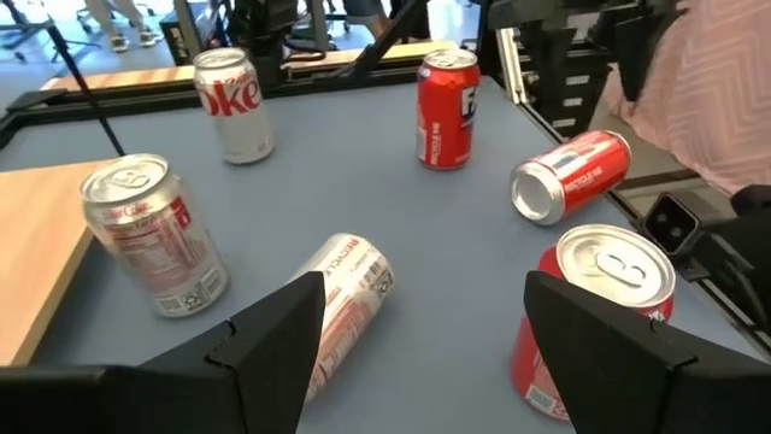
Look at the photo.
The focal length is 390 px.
- Identify the one nearer the gripper fingertips: the silver-and-red can near (x=146, y=223) or the silver can near (x=225, y=72). Answer in a sentence.
- Among the silver-and-red can near (x=146, y=223) and the silver can near (x=225, y=72), the end effector's fingertips are closer to the silver-and-red can.
- I want to know the distance between the gripper fingertips and the silver-red can near (x=571, y=174). Answer in a sentence.
- Measured at the fingertips, my distance to the silver-red can near (x=571, y=174) is 292 mm.
